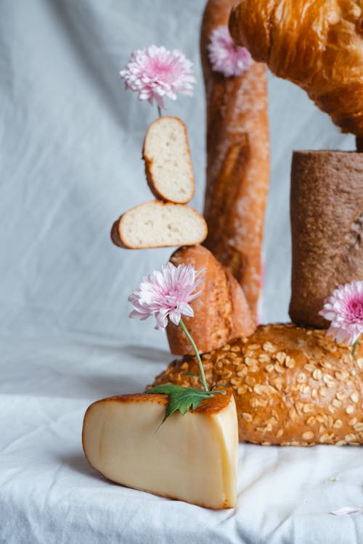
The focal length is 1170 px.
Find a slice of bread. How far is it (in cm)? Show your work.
Position in the image: (159, 226)
Edge pixels: (112, 229), (205, 223)
Apparent size = √((205 − 112)² + (229 − 223)²) = 93 px
Physical size ≈ 7.2 cm
Depth = focal length × physical size / apparent size = 1170 × 7.2 / 93 = 90.6 cm
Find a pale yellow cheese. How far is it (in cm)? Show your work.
Position in the image: (165, 447)
Edge pixels: (84, 427), (237, 463)
Apparent size = √((237 − 84)² + (463 − 427)²) = 157 px
Physical size ≈ 10.1 cm
Depth = focal length × physical size / apparent size = 1170 × 10.1 / 157 = 75.3 cm
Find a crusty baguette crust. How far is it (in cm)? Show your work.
Position in the image: (211, 306)
Edge pixels: (205, 248), (211, 349)
Apparent size = √((211 − 205)² + (349 − 248)²) = 101 px
Physical size ≈ 7.9 cm
Depth = focal length × physical size / apparent size = 1170 × 7.9 / 101 = 91.5 cm
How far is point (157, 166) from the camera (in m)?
0.899
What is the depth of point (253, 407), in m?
0.854
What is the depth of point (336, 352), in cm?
87.4
